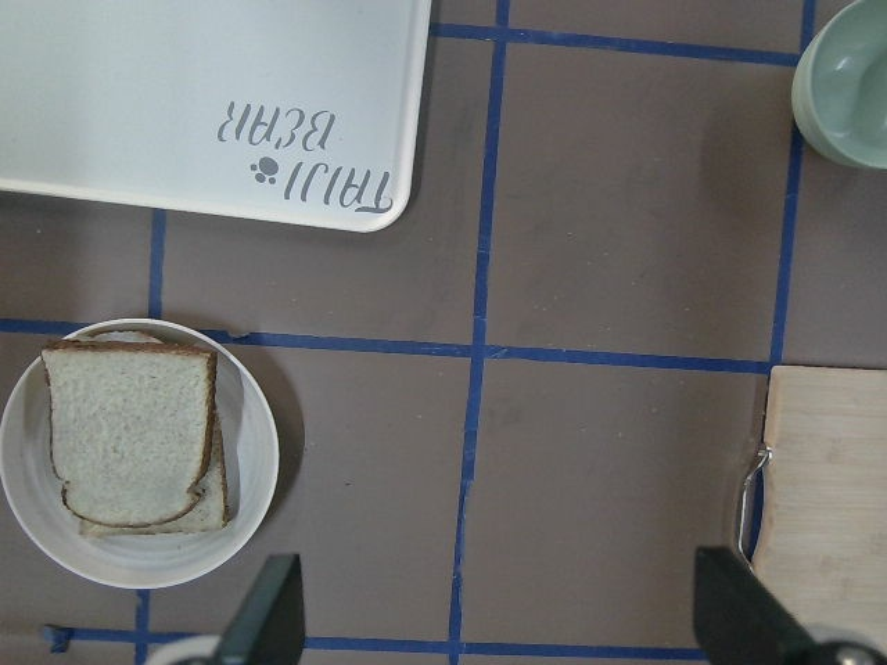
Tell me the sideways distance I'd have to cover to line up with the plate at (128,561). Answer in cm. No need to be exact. Left: 26 centimeters.
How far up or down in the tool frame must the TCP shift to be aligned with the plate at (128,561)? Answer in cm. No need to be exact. Down: 15 centimeters.
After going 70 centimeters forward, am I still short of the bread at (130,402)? No.
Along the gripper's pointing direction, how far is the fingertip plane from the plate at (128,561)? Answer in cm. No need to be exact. 32 centimeters.
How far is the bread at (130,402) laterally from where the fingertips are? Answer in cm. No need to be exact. Left: 23 centimeters.
